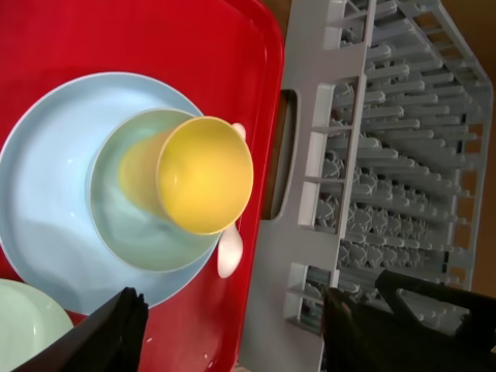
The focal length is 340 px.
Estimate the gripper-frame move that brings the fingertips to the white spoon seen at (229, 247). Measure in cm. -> 0.4 to the left / 13.2 down / 20.7 forward
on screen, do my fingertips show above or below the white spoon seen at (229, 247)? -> below
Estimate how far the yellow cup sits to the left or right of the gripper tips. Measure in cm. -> 3.9 to the left
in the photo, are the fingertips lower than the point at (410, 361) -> no
